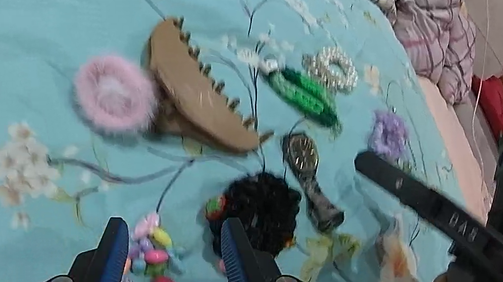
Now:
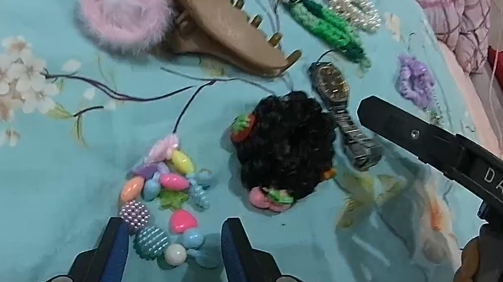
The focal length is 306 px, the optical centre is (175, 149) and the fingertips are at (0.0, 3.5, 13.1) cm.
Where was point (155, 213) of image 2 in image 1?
out of view
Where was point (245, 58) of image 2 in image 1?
[221, 142]
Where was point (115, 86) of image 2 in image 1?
[107, 169]
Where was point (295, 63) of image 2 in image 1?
[267, 140]
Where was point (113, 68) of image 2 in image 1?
[106, 151]
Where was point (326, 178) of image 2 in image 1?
[287, 246]
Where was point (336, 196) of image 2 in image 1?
[297, 258]
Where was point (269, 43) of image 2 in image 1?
[243, 126]
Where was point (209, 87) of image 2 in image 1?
[189, 168]
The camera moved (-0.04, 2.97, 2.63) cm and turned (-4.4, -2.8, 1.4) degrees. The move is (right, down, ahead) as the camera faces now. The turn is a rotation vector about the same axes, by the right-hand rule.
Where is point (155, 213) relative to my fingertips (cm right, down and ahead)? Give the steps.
In image 1: out of view, so can't triangulate
Depth ≈ 13.0 cm
Right of the camera = (x - centre x) × depth / focal length = (155 - 175) × 13.0 / 306 = -0.8 cm
Down from the camera = (y - centre y) × depth / focal length = (213 - 149) × 13.0 / 306 = 2.7 cm
Offset = (right, down, depth) - fingertips = (-0.8, 2.7, 13.0) - (0.0, 3.5, 13.1) = (-0.8, -0.8, -0.1) cm
Between the fingers? yes
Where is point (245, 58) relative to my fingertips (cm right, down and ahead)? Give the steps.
In image 1: (221, 142)
Lens distortion: too large to triangulate
Depth ≈ 15.6 cm
Right of the camera ≈ 3.8 cm
Down from the camera ≈ -4.9 cm
Offset = (right, down, depth) - fingertips = (3.8, -4.9, 15.6) - (0.0, 3.5, 13.1) = (3.8, -8.4, 2.5) cm
Between the fingers? no
